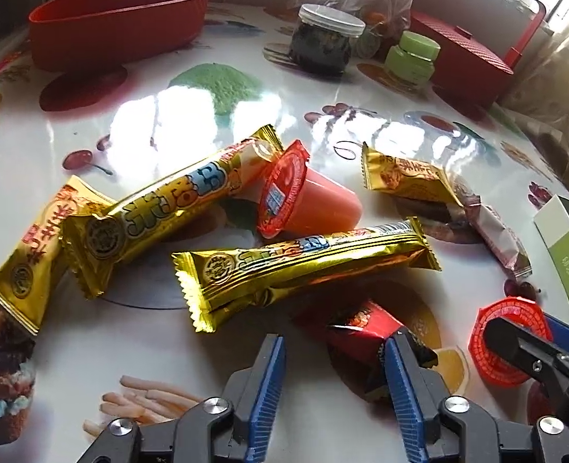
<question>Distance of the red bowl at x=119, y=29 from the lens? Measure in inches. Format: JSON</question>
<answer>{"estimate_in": 8.5}</answer>
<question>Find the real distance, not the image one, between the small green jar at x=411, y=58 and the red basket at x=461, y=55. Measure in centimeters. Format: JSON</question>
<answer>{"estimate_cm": 10.5}</answer>
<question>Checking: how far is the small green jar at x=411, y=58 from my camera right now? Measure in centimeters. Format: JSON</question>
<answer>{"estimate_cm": 32.1}</answer>
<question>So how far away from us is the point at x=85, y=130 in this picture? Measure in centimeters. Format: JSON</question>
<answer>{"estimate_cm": 18.5}</answer>
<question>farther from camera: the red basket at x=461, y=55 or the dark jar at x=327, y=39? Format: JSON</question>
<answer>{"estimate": "red basket"}</answer>
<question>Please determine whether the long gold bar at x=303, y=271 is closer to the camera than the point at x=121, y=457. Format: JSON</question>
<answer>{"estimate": false}</answer>
